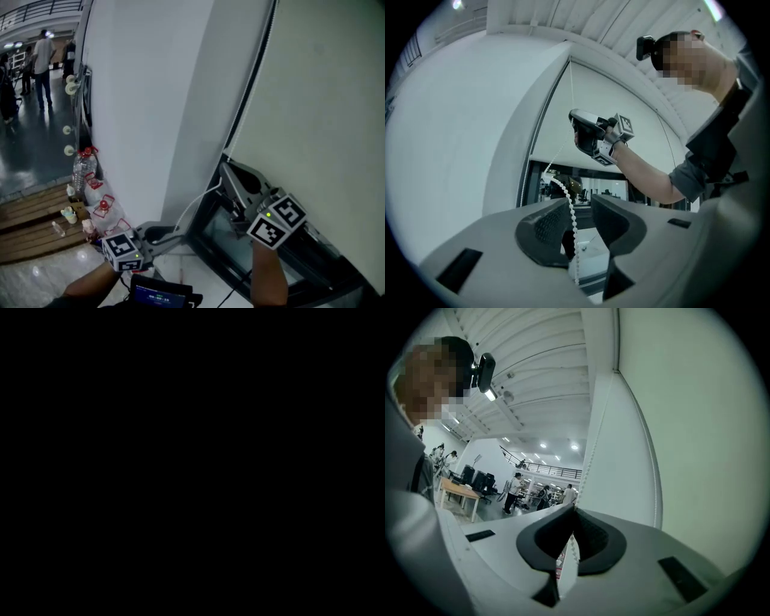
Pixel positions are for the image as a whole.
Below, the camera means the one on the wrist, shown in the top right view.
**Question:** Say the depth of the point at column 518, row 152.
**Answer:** 0.265 metres

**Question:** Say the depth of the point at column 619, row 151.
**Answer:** 0.241 metres

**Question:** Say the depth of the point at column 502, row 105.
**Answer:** 0.148 metres

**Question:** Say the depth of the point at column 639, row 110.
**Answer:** 0.929 metres

